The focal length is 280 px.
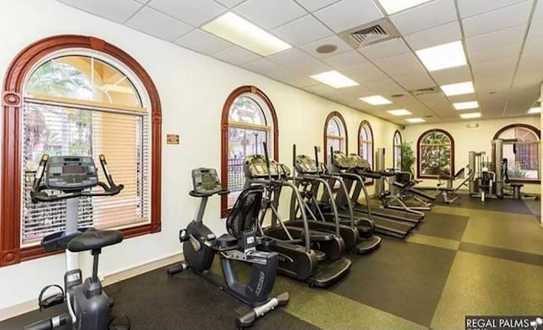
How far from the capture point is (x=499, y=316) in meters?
2.46

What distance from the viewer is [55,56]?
285 centimetres

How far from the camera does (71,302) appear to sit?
214 centimetres

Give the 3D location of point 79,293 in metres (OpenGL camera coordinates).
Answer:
(-1.44, -0.96, -2.10)

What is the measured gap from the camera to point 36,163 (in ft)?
9.02

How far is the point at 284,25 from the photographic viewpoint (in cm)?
329

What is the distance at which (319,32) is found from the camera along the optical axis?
3.46 m

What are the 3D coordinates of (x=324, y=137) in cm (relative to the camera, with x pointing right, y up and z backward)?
(130, 67, -688)

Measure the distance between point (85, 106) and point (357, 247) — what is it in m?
3.91

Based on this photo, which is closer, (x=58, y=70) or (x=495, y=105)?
(x=58, y=70)

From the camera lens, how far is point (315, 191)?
5020 millimetres

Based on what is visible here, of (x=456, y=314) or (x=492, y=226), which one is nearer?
(x=456, y=314)

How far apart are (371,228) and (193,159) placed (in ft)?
9.96

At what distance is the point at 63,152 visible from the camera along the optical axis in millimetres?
2902

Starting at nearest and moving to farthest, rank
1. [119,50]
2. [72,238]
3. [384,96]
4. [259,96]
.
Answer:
[72,238]
[119,50]
[259,96]
[384,96]

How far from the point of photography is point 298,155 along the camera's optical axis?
540cm

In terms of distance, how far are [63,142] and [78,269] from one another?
1.35m

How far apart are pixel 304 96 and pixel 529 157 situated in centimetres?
978

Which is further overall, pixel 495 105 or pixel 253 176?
pixel 495 105

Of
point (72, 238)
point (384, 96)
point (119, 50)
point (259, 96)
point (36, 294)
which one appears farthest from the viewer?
point (384, 96)

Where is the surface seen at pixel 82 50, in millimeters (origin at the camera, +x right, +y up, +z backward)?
(-2016, 1223, -2996)

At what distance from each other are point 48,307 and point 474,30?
5.38m

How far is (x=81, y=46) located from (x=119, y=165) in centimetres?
132
